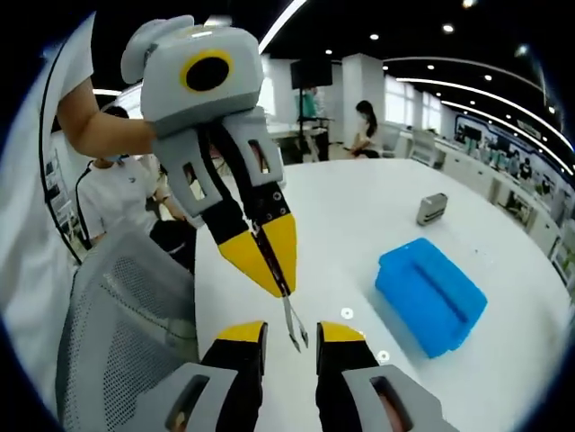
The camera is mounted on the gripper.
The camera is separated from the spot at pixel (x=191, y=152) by 96 mm.
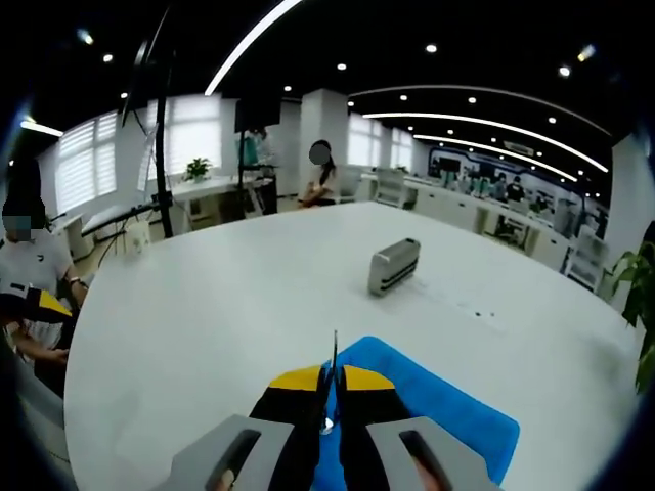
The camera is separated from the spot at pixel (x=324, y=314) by 285 mm.
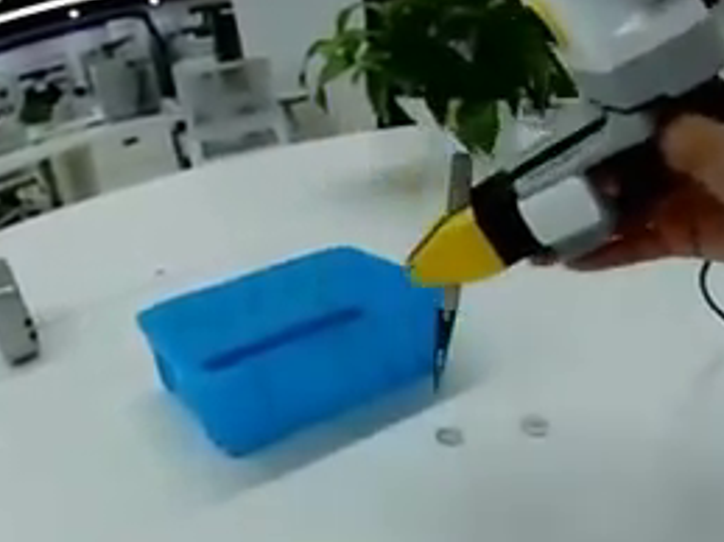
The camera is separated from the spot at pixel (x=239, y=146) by 2959 mm.
